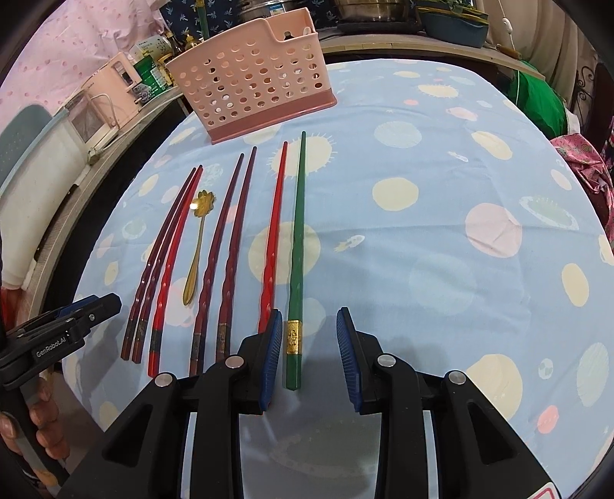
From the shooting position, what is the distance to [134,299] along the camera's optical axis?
0.611ft

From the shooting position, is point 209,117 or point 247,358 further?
point 209,117

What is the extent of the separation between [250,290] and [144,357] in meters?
0.12

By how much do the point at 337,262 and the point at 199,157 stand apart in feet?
0.86

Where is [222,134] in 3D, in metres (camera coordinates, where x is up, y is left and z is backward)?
(0.173, 0.120, -0.285)

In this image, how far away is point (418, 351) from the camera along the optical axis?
11.0 cm

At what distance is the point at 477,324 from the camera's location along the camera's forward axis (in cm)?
10.5

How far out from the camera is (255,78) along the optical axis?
22.0 cm

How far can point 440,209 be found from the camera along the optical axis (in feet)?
0.48

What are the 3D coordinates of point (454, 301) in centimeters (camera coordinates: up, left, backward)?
(-2.5, -8.3, -11.6)

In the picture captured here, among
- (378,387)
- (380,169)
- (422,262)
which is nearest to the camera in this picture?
(378,387)

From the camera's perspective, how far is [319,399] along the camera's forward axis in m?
0.11

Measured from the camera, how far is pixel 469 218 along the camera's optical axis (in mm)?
137

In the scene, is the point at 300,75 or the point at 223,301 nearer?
the point at 223,301

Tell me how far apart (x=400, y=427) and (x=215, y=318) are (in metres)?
0.14

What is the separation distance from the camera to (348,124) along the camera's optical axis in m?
0.23

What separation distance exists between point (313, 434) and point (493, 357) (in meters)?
0.11

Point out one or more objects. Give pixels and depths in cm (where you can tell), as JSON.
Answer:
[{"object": "green bag", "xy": [537, 100]}, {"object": "green chopstick", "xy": [297, 230], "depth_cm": 17.0}]
